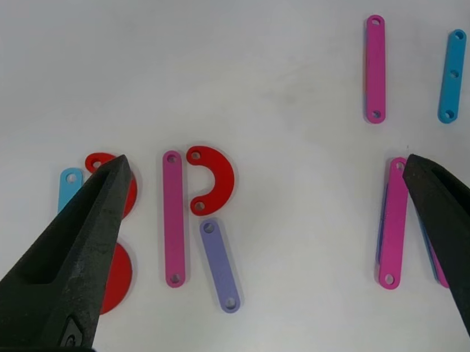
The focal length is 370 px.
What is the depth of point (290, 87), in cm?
39.2
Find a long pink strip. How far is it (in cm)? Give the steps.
Location: (395, 205)
Edge pixels: (388, 288), (399, 157)
Apparent span = sqrt((399 - 388)^2 + (288 - 157)^2) = 131 px
True span ≈ 13.0 cm
Distance from the camera = focal length * true span / apparent span = 370 * 13.0 / 131 = 36.7 cm
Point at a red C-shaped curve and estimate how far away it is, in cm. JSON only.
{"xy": [202, 155], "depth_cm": 36.2}
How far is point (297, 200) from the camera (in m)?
0.361
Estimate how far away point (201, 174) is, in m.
0.361
